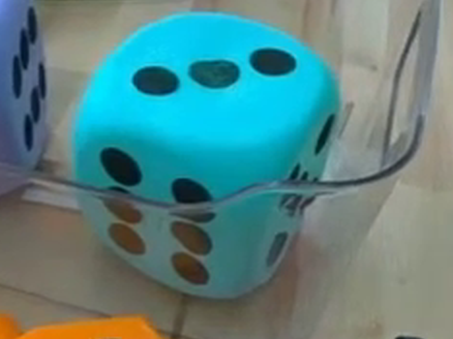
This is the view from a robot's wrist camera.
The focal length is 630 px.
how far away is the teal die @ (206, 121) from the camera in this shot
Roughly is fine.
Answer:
About 20 centimetres from the camera.
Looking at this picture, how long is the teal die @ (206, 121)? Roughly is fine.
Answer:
Approximately 11 centimetres.
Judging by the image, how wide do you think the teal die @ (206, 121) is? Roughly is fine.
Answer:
7 centimetres, roughly.
